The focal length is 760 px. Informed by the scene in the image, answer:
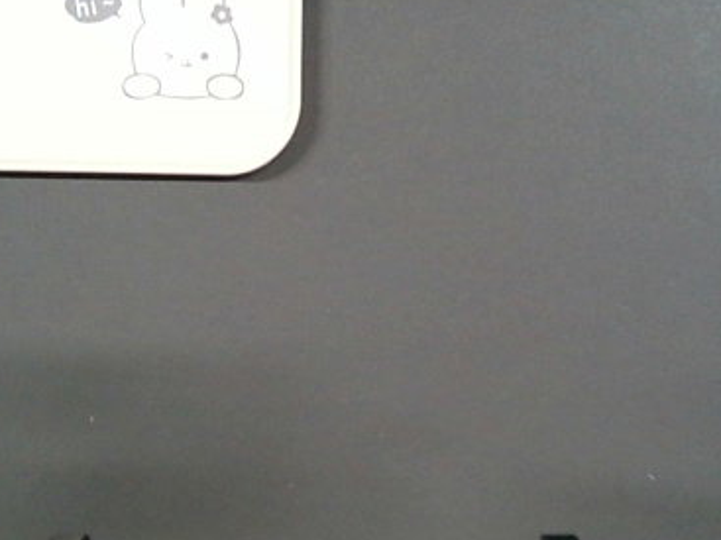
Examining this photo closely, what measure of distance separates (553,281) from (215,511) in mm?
207

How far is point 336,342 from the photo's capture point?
1.226ft

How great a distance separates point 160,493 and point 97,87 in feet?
0.68

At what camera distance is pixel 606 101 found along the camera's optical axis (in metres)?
0.35

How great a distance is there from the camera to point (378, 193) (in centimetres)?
36.4

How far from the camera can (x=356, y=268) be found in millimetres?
369

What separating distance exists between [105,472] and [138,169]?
0.521ft

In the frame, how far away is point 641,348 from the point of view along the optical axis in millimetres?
360

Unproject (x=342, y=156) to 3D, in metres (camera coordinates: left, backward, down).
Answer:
(0.008, -0.364, -0.054)

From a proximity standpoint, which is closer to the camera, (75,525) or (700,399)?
(700,399)

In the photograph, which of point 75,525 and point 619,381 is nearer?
point 619,381

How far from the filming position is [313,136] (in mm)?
364

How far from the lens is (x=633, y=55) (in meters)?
0.35

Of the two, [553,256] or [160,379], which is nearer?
[553,256]

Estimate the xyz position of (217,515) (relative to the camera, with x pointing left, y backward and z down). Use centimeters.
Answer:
(7.4, -38.9, 12.8)

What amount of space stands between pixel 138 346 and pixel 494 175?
0.641 feet

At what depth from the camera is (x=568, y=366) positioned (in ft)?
1.19

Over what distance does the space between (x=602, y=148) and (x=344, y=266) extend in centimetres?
13.2

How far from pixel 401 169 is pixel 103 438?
0.21 metres

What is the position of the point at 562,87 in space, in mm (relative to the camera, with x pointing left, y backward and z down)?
(-93, -351, -83)

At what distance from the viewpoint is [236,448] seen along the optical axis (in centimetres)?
38.4
